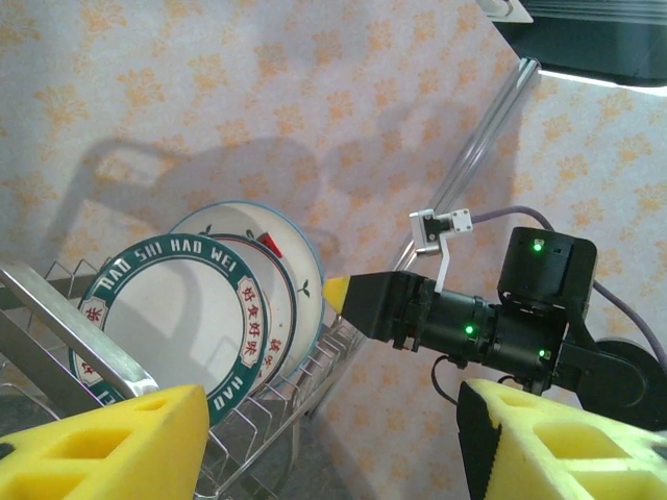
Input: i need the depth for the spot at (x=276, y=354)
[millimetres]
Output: I'd estimate 374 mm.
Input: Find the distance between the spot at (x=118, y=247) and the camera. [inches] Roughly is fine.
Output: The spot at (x=118, y=247) sits about 25 in away.
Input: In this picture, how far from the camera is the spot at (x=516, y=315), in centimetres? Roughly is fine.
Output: 34 cm from the camera.
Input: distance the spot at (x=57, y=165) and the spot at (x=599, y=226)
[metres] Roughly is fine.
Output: Around 0.83 m, point to point.
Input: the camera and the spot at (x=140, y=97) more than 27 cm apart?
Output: Yes
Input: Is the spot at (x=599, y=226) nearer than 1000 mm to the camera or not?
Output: Yes
